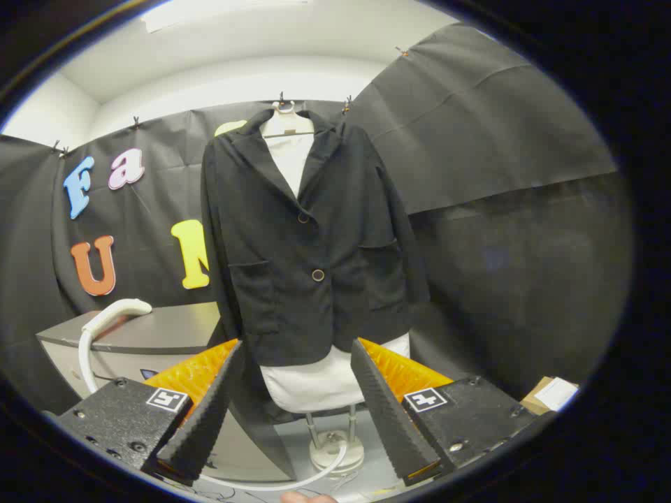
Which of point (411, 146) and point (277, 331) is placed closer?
point (277, 331)

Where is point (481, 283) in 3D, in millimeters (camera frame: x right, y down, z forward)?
(424, 99, 536)

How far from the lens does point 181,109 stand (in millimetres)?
698

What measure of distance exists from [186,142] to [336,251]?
3.012 feet

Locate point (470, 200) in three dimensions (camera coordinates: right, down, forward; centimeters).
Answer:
(39.0, -16.6, 54.3)

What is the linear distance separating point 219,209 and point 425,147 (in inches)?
26.43

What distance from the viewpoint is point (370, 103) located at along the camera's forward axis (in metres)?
0.83

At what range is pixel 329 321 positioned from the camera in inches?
16.20

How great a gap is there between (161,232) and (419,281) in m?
0.92

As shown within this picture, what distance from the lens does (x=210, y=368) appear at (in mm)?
92

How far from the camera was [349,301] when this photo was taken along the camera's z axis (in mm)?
427

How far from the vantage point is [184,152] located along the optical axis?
2.395 ft

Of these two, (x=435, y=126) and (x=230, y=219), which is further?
(x=435, y=126)

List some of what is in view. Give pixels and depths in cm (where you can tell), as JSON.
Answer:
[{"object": "white hose", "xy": [87, 363]}, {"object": "white dress form", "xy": [324, 384], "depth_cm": 41.6}, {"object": "black jacket", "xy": [307, 237], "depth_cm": 42.1}, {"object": "black cloth wall", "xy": [513, 230]}, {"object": "grey table", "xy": [163, 335], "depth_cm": 30.1}, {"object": "cardboard box", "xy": [548, 395]}]

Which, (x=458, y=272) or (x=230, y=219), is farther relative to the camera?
(x=458, y=272)

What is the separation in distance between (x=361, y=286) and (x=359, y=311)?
0.06 meters

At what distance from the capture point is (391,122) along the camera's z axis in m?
0.75

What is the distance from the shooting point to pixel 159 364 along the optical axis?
0.24 meters
